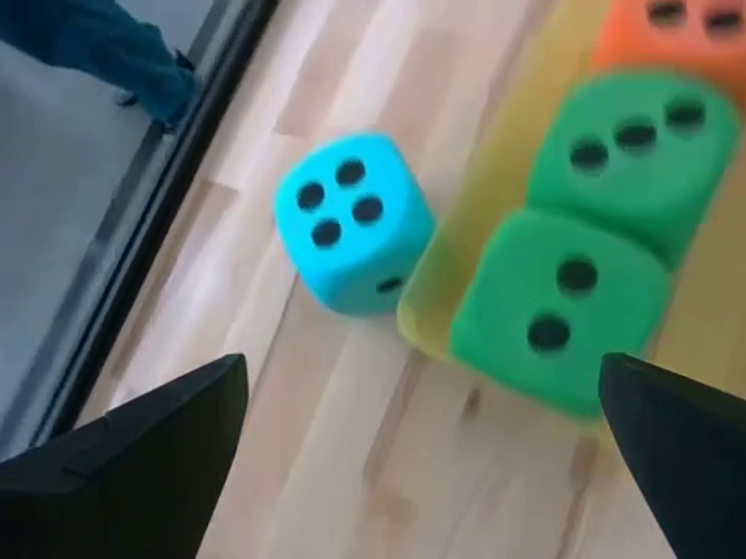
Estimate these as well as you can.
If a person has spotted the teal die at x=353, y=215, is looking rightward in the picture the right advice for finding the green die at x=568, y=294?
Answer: yes
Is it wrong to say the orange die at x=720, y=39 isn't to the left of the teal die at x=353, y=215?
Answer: no
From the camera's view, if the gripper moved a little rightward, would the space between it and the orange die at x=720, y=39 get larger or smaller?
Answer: smaller
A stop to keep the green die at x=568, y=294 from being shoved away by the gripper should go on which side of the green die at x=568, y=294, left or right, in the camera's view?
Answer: right
